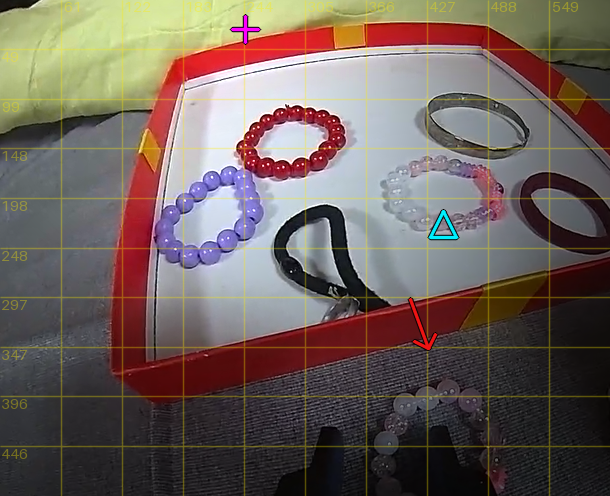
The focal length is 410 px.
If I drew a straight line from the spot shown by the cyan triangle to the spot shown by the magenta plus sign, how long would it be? The distance is about 23.5 centimeters.
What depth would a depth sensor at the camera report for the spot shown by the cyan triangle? Around 16.6 centimeters.
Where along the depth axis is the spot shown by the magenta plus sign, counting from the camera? 28.9 centimeters or so.
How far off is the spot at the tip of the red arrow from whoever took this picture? Depth: 13.4 centimeters.
